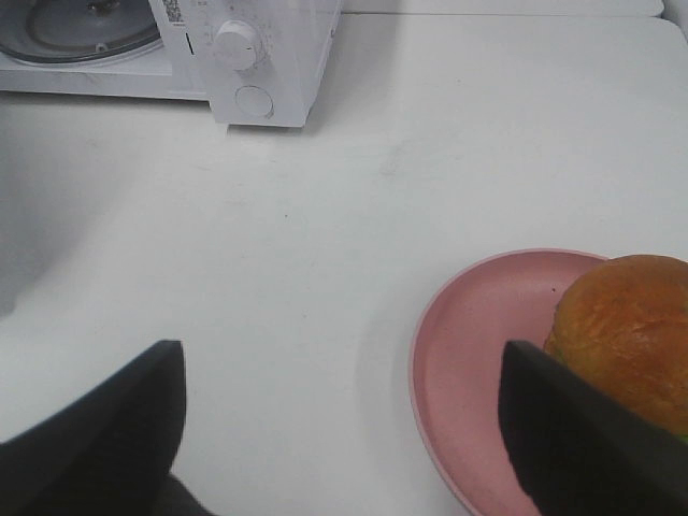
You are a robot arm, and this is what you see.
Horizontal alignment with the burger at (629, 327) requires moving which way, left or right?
right
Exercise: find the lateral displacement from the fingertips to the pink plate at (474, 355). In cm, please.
right by 9.3 centimetres
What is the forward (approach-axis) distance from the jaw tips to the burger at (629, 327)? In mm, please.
~140 millimetres
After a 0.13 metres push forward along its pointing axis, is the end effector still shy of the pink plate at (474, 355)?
yes
